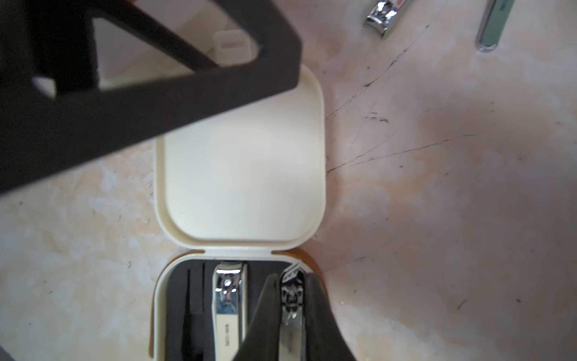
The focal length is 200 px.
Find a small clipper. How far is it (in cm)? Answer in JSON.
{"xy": [229, 279], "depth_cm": 12.9}
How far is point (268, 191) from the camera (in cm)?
13.8
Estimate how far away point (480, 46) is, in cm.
13.8
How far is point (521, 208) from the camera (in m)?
0.129
